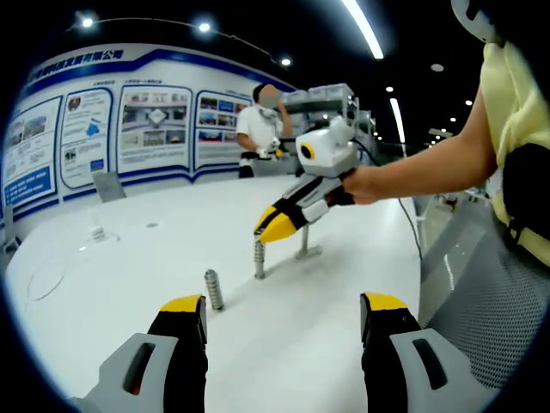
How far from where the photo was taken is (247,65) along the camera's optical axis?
218.1 cm

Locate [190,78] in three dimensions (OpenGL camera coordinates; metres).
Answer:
(-1.143, 1.688, -1.658)

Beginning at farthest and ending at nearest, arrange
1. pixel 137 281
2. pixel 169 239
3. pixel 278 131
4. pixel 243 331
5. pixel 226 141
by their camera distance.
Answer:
pixel 226 141 → pixel 278 131 → pixel 169 239 → pixel 137 281 → pixel 243 331

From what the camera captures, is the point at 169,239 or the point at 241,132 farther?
the point at 241,132

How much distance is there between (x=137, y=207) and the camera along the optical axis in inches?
22.63

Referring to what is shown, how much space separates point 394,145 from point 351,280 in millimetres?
4954

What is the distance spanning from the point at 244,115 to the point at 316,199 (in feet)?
4.477

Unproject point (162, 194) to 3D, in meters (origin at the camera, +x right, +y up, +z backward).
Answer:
(-0.605, 0.084, -0.799)

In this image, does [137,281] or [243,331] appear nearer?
[243,331]

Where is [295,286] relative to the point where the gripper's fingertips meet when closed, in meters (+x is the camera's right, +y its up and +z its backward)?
(0.019, -0.051, -0.132)

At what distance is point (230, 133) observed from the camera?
2.393 m

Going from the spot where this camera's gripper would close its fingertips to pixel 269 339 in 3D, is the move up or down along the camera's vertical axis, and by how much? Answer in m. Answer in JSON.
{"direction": "down", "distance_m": 0.078}

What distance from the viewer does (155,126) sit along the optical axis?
1.559 m

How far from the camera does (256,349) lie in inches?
5.68

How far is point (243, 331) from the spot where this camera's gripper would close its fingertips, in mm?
100

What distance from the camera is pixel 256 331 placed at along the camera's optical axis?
16.8 cm

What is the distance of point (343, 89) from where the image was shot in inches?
74.87

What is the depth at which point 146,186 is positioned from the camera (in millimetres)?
1678

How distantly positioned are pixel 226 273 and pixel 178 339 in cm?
22.4

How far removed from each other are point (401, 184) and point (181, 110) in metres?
2.376

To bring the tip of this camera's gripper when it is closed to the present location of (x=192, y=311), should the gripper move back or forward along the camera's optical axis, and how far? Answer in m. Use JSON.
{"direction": "back", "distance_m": 0.038}

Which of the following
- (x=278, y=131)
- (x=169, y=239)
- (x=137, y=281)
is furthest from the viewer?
(x=278, y=131)

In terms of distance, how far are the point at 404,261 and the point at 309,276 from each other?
0.206 meters

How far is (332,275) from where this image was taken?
0.273 metres

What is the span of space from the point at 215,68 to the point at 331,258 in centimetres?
276.1

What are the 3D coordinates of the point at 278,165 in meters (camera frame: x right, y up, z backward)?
(-0.010, 0.434, -1.704)
